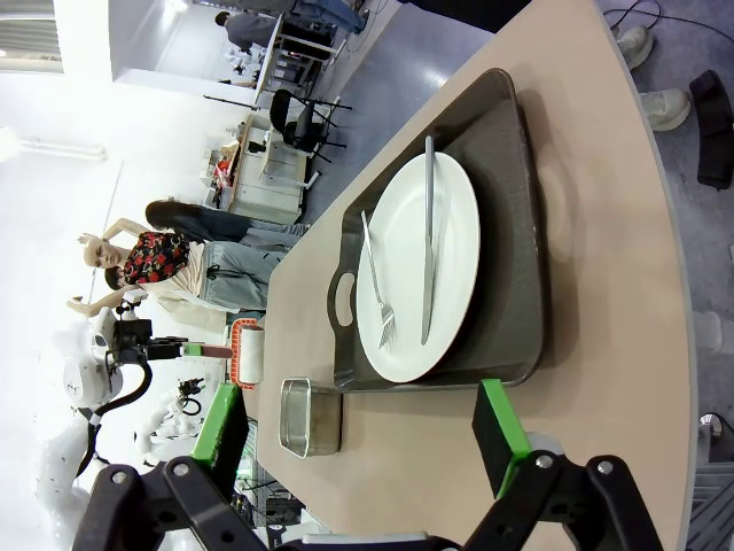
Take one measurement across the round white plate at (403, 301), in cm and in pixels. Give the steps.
Actual span ≈ 26.0 cm
Opposite edges: (408, 381), (430, 139)
Apparent span = √((430 - 408)² + (381 - 139)²) = 243 px
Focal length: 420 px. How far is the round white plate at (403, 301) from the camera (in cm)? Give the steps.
Depth = focal length · actual span / apparent span = 420 · 26.0 / 243 = 44.9 cm
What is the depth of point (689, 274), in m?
0.877
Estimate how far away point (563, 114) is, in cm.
30.0
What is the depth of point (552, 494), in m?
0.086
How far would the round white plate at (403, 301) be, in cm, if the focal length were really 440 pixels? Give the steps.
Depth = focal length · actual span / apparent span = 440 · 26.0 / 243 = 47.1 cm
